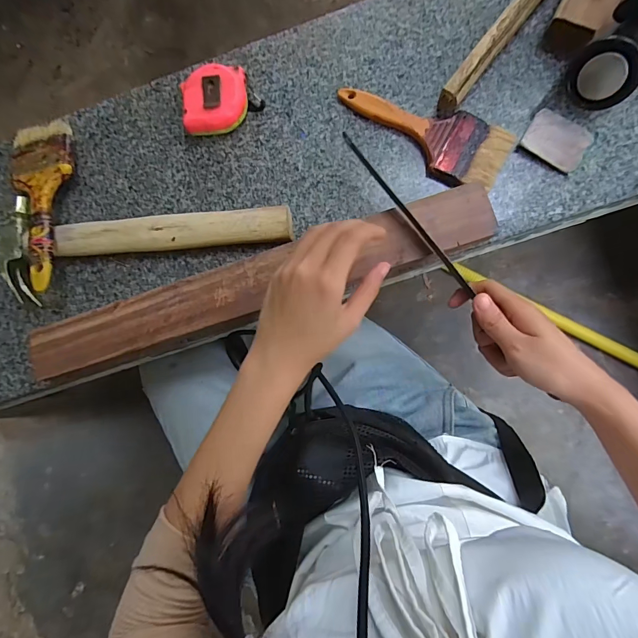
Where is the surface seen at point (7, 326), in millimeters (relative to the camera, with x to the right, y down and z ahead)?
(-359, 8, 440)

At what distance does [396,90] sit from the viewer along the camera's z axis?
1.353 ft

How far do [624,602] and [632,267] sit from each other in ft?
3.960

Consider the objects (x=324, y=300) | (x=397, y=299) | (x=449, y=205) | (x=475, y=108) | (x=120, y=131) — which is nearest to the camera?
(x=324, y=300)

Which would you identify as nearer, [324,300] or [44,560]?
[324,300]

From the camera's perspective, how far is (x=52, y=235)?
16.00 inches

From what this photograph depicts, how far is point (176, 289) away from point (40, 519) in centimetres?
103.0

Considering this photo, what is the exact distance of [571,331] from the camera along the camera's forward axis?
3.091 feet

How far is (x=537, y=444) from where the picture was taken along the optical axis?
2.990 ft

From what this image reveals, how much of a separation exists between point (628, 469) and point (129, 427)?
1.114 meters

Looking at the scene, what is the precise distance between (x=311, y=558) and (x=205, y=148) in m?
0.427

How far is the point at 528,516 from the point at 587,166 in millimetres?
338

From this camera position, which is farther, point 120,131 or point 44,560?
point 44,560

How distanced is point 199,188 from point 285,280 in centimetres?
21.4

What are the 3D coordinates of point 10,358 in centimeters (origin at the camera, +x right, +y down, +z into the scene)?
(-35.4, 4.6, 43.8)

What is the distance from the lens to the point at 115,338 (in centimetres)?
39.1

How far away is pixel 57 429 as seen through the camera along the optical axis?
3.492 feet

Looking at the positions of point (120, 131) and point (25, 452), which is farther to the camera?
point (25, 452)

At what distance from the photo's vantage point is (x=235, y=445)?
10.88 inches

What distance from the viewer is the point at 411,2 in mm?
417

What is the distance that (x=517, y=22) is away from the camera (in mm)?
379

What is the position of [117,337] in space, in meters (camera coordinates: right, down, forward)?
(-0.205, 0.019, 0.390)

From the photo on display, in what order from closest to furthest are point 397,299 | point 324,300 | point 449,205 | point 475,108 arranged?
1. point 324,300
2. point 449,205
3. point 475,108
4. point 397,299
